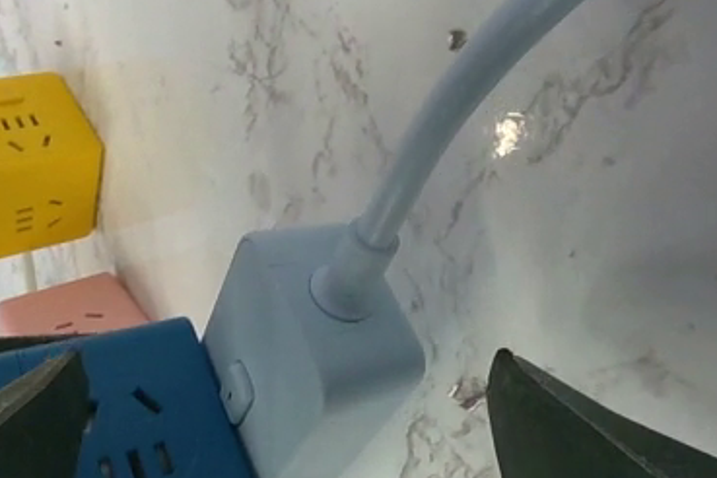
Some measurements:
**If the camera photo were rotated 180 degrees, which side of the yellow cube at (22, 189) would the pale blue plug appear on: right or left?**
Left.

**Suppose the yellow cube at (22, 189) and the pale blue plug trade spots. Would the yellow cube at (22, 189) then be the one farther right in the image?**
Yes.

